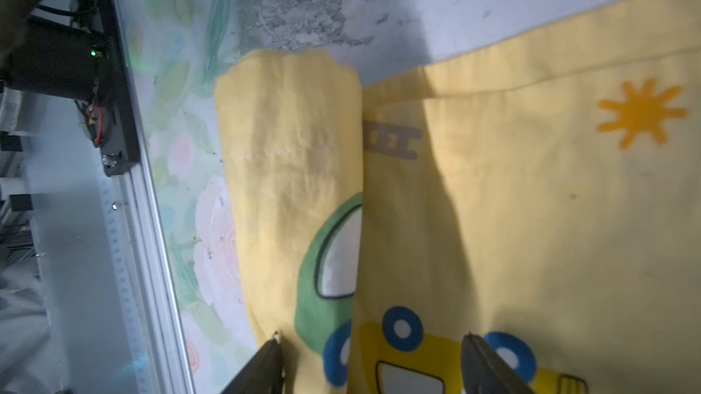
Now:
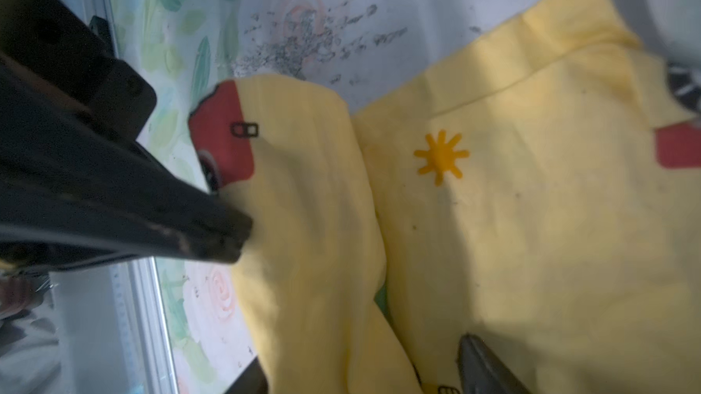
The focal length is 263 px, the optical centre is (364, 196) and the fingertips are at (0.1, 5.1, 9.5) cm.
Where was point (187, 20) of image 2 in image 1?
out of view
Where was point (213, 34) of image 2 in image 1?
out of view
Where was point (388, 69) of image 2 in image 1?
[445, 8]
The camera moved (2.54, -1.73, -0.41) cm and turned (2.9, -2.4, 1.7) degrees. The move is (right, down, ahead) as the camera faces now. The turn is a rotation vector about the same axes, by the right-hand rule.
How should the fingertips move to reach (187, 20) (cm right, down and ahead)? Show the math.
Match in image 1: out of view, so can't triangulate
Depth by eye ≈ 20.2 cm
Right of the camera ≈ -13.6 cm
Down from the camera ≈ -12.7 cm
From the fingertips = (right, down, depth) − fingertips = (-13.6, -12.7, 20.2) − (0.1, 5.1, 9.5) = (-13.7, -17.8, 10.7) cm
Would the fingertips close on that exact spot? no
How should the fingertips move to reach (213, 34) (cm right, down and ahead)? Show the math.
Match in image 1: out of view, so can't triangulate
Depth by eye ≈ 18.5 cm
Right of the camera ≈ -10.7 cm
Down from the camera ≈ -10.7 cm
From the fingertips = (right, down, depth) − fingertips = (-10.7, -10.7, 18.5) − (0.1, 5.1, 9.5) = (-10.8, -15.8, 9.0) cm
Would the fingertips close on that exact spot? no
